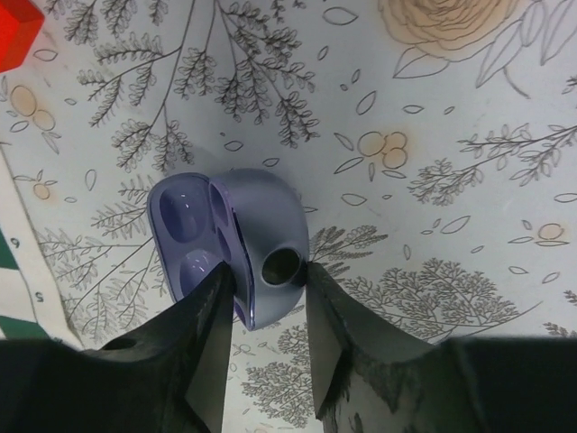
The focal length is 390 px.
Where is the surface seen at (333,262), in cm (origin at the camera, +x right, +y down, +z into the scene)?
(1.9, 1.9, 16.6)

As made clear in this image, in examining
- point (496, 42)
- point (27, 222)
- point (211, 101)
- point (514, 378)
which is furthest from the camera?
point (27, 222)

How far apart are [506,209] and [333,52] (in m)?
0.082

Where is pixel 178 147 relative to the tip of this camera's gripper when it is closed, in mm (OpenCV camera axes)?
(-35, -47, 0)

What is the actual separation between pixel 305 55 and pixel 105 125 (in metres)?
0.082

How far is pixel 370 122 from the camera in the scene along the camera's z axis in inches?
5.20

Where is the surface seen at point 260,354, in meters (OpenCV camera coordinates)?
(-0.015, 0.073, 0.206)

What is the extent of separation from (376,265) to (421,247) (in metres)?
0.020

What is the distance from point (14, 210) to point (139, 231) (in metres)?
0.064

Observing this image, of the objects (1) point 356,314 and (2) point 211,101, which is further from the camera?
(2) point 211,101

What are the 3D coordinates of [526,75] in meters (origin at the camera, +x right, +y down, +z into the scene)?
(0.070, -0.042, 0.118)

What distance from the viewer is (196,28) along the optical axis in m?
0.125

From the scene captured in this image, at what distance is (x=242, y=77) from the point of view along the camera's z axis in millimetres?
131

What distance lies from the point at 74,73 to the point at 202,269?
0.087 metres

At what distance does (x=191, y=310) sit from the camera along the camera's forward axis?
0.304 feet

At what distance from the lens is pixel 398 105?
0.128 meters

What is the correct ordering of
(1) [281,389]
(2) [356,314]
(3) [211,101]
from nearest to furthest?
(2) [356,314] → (3) [211,101] → (1) [281,389]

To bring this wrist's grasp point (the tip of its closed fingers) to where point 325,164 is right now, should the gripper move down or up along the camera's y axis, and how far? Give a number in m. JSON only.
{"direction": "up", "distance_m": 0.039}

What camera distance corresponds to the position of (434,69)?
12.1 cm

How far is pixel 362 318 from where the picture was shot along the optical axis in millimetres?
89

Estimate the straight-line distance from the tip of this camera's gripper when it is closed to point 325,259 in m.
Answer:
0.028

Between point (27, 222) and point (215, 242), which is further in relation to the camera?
point (27, 222)

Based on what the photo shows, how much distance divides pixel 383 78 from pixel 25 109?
138 mm

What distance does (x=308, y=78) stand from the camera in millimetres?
128

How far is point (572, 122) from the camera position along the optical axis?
4.81 inches

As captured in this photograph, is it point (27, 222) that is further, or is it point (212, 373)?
point (27, 222)

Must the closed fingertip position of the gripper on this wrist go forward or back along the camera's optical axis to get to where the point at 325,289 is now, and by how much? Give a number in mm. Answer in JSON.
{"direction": "back", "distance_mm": 38}
